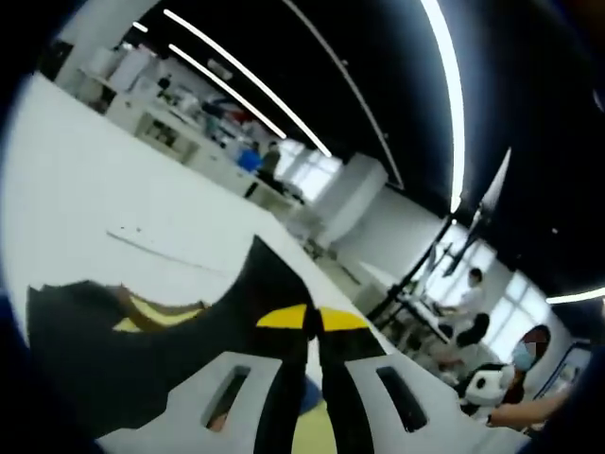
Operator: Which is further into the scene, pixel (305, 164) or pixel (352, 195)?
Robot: pixel (305, 164)
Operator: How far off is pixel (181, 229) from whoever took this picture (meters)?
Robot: 0.35
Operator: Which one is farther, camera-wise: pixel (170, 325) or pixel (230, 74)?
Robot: pixel (230, 74)
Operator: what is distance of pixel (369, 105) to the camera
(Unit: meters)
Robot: 2.69
